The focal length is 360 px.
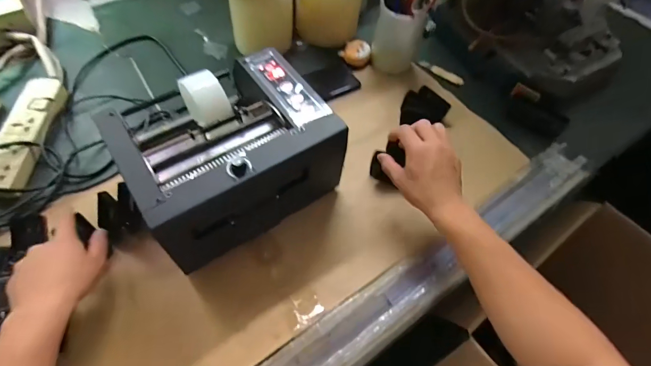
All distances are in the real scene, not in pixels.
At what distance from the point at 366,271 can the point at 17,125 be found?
0.598 meters

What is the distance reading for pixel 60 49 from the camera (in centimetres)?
69.0

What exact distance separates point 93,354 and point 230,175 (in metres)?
0.283

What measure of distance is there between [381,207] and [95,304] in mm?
415

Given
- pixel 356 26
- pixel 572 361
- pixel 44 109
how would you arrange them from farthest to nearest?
pixel 356 26, pixel 44 109, pixel 572 361

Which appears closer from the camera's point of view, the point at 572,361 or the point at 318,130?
the point at 572,361

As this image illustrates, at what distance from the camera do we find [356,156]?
60.9 centimetres

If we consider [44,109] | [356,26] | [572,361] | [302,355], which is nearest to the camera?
[572,361]

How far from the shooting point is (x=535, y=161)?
0.587 meters

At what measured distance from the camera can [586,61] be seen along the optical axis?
0.641 metres

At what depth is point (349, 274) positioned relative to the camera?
20.24 inches

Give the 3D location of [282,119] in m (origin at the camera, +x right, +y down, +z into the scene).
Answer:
(-0.057, -0.084, 0.474)

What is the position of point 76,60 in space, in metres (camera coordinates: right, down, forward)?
(-0.483, -0.238, 0.693)

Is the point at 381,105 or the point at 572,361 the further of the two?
the point at 381,105

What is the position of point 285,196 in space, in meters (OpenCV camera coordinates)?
(-0.053, 0.018, 0.479)

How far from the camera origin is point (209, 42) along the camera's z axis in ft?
2.447

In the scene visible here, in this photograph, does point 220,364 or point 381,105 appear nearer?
point 220,364

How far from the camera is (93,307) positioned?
0.459 m

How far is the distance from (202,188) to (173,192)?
1.24 inches

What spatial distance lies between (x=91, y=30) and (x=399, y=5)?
62.7cm

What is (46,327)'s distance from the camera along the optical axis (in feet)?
1.136

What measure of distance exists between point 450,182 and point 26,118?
671mm

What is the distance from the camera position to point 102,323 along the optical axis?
45.7 cm
